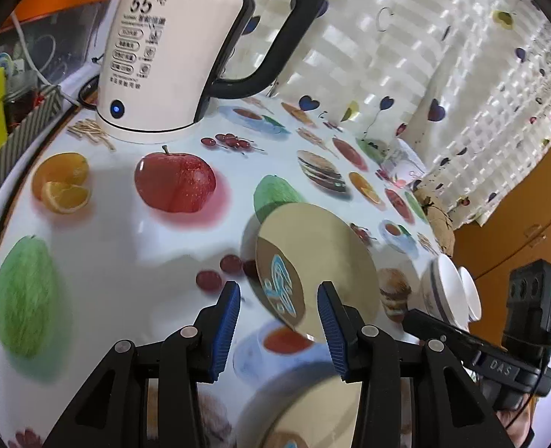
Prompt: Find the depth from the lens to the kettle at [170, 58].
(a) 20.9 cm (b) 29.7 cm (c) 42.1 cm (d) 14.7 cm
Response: d

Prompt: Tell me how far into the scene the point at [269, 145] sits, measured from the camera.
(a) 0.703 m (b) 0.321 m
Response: b

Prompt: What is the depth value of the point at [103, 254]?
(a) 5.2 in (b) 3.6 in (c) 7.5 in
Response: a

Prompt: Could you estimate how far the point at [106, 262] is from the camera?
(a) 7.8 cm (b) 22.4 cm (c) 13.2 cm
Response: c

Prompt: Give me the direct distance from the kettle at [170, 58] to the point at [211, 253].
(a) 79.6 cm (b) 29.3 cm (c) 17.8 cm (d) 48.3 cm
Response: c

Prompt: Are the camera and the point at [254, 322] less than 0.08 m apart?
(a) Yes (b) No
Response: b

